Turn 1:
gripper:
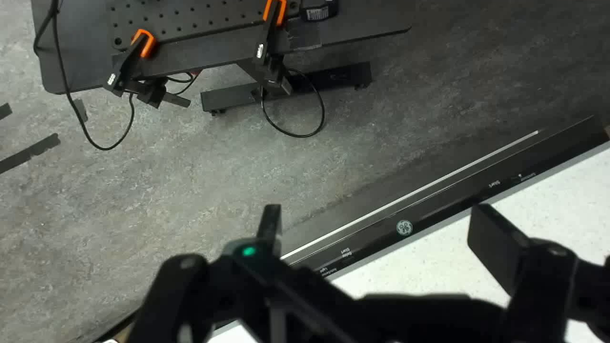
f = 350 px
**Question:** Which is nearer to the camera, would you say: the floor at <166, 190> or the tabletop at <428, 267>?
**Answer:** the tabletop

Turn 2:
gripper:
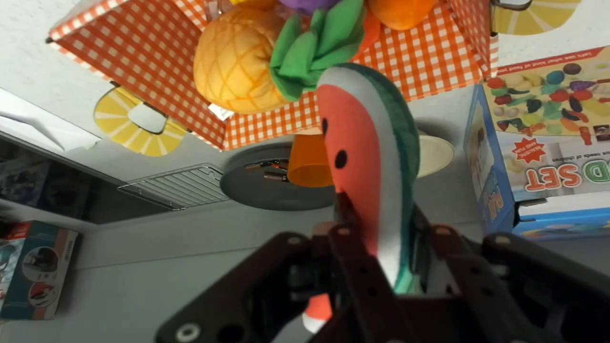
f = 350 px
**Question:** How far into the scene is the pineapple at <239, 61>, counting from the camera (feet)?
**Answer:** 0.8 feet

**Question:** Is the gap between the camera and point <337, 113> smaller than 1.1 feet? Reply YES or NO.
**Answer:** YES

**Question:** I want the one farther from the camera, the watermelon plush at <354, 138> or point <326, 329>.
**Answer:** the watermelon plush at <354, 138>

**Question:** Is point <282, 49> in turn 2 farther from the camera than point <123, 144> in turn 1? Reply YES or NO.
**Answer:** NO

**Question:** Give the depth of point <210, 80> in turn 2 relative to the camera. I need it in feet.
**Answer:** 0.9 feet

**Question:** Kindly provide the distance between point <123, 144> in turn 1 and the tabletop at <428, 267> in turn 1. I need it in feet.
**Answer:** 4.2 feet

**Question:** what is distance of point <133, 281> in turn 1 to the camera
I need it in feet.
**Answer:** 4.5 feet

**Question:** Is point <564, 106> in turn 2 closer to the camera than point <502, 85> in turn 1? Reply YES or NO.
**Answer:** YES

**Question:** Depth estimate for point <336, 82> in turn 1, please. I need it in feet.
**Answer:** 4.0 feet

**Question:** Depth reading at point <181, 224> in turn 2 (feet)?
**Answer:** 2.9 feet

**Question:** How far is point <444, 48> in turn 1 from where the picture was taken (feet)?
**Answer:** 4.0 feet

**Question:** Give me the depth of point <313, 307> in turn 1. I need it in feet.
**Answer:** 0.3 feet

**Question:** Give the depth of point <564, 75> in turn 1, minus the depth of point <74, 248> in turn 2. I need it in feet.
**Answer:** 0.6 feet

